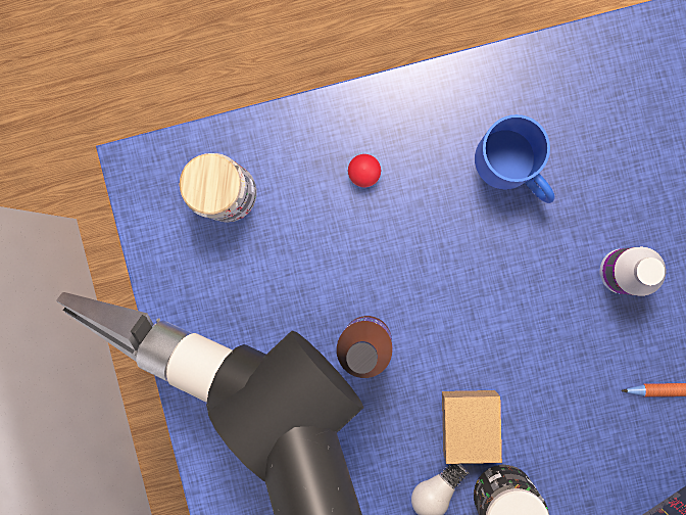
Determine whether the bulb @ (437,490) or the bottle @ (364,346) is closer to the camera.

bottle

Determine whether pixel (134,477) or pixel (256,482) is closer to the camera.

pixel (256,482)

Determine whether the ball @ (364,170) or pixel (96,387) is closer to the camera.

ball @ (364,170)

Determine whether the mug @ (515,155) or pixel (286,363) is closer to the camera.

pixel (286,363)

Determine whether pixel (105,246) or pixel (480,135) is closer to the camera.

pixel (480,135)

What is the depth value of pixel (145,356)? In inches, please.

40.3

need distance the bulb @ (437,490) to the bottle @ (364,346)
In inches, please.

10.9

What's the distance between pixel (105,246) and the ball @ (364,170)? In inches, please.

35.1

